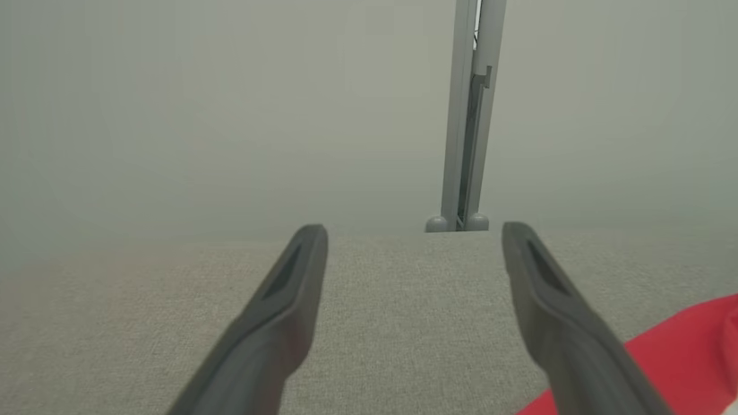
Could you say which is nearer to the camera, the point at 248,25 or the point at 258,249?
the point at 258,249

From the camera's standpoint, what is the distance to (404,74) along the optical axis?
2.227 ft

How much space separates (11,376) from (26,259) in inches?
24.30

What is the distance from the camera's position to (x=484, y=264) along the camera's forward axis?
423 millimetres

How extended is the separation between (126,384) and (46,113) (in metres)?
0.582

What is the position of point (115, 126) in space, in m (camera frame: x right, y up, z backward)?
(-0.389, 0.125, -0.719)

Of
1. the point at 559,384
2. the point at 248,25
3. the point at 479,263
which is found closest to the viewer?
the point at 559,384

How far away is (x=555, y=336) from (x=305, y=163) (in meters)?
0.691

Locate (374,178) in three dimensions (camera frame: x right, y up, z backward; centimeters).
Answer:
(1.1, 5.1, -75.8)

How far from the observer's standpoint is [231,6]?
2.095ft

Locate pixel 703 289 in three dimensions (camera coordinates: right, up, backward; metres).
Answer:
(0.305, -0.076, -0.366)

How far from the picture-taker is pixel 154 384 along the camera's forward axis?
11.96 inches

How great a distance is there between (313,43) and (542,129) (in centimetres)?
39.7

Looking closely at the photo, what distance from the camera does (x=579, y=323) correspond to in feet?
0.238

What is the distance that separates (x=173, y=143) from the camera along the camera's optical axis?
2.400 ft

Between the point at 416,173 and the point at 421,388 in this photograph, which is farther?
the point at 416,173

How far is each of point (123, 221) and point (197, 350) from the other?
557 millimetres

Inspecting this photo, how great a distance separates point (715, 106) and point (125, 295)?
0.893 meters

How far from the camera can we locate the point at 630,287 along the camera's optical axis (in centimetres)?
37.4

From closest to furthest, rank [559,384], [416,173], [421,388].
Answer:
[559,384] → [421,388] → [416,173]

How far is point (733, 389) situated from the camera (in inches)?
8.69

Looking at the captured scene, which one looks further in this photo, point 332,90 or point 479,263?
point 332,90

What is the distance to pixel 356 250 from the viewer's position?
1.503ft
